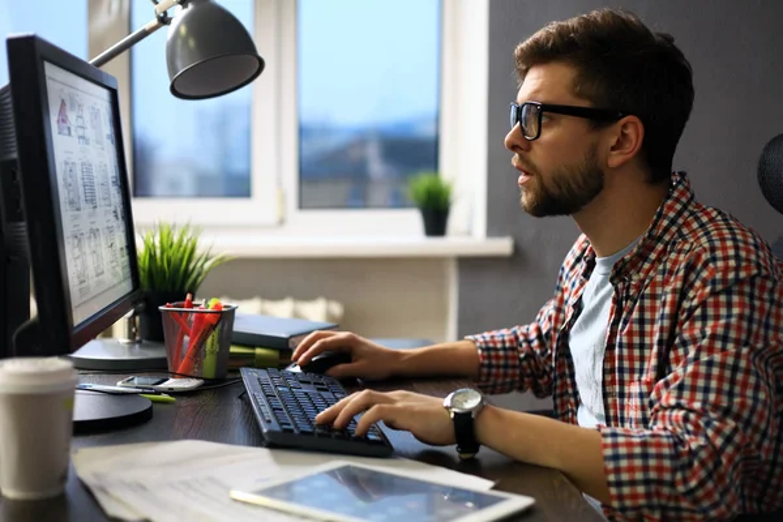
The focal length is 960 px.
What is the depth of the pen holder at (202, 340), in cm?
136.9
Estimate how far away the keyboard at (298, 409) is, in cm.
107.3
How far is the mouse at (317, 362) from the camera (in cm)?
143.8
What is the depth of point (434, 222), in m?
2.686
